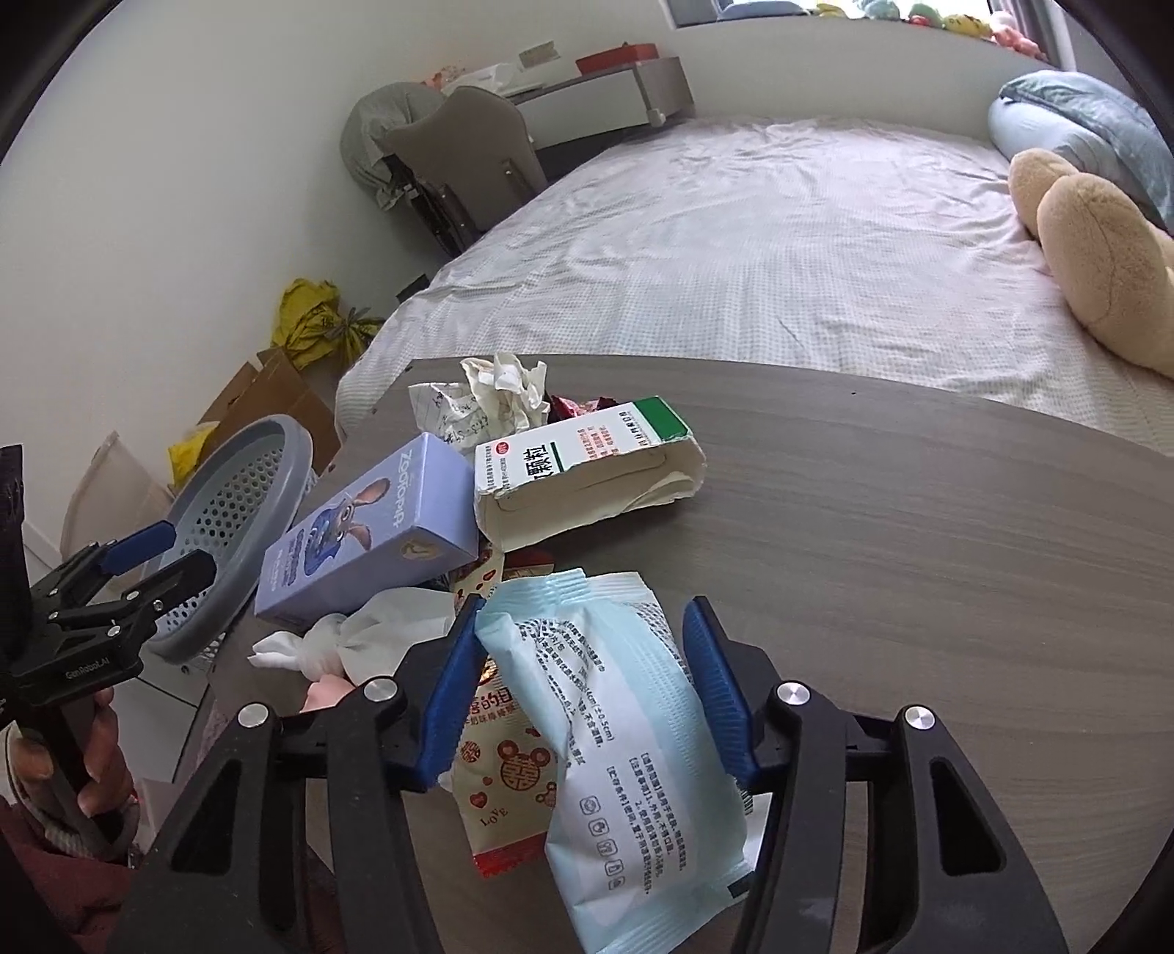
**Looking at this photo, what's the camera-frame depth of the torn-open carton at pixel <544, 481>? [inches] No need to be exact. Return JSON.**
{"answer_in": 6}

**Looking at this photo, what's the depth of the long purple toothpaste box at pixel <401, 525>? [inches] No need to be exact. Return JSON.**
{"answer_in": 6}

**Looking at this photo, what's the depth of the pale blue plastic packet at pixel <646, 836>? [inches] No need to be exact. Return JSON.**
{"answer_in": 3}

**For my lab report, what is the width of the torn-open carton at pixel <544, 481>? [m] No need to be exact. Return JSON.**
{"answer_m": 0.04}

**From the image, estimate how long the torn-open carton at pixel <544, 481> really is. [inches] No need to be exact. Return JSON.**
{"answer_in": 3}

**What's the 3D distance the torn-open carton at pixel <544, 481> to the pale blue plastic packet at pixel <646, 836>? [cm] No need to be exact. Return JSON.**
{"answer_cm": 11}

